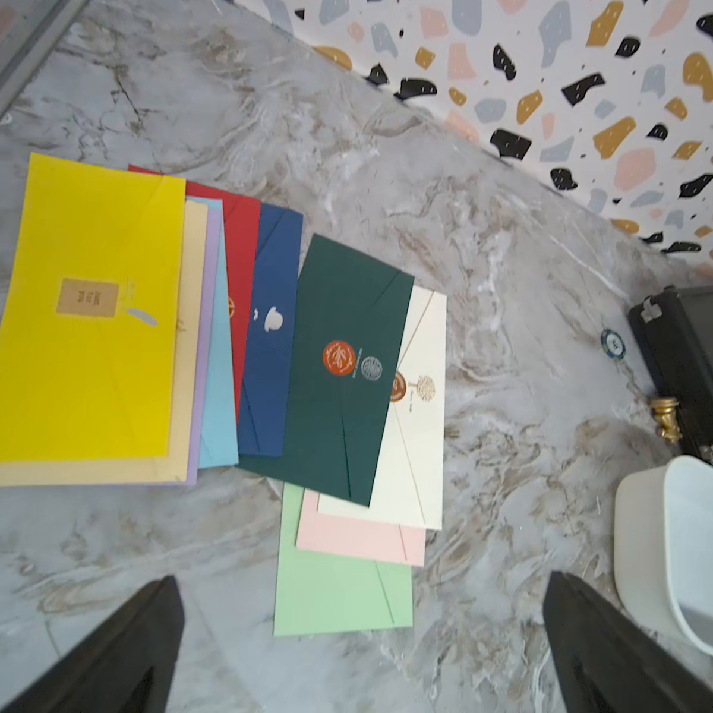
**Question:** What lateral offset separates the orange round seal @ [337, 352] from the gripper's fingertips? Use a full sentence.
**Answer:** To be in line with the orange round seal @ [337, 352], the fingertips should slide 2.4 cm to the left.

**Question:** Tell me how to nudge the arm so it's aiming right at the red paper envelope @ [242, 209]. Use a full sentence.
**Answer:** Aligning the claw with the red paper envelope @ [242, 209] in the gripper frame takes 11.3 cm to the left and 4.3 cm up.

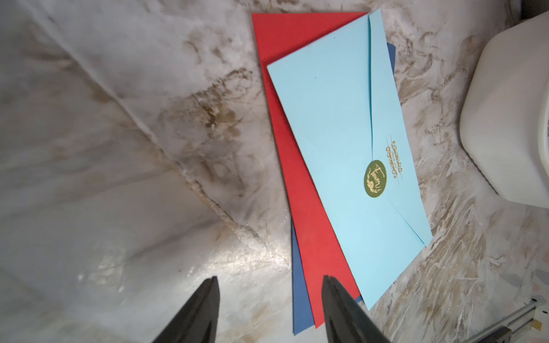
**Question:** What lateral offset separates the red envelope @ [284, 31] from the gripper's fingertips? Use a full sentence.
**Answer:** To be in line with the red envelope @ [284, 31], the fingertips should slide 0.9 cm to the right.

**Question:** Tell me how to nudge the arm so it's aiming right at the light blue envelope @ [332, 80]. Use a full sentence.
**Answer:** Aligning the claw with the light blue envelope @ [332, 80] in the gripper frame takes 4.7 cm to the right and 8.4 cm up.

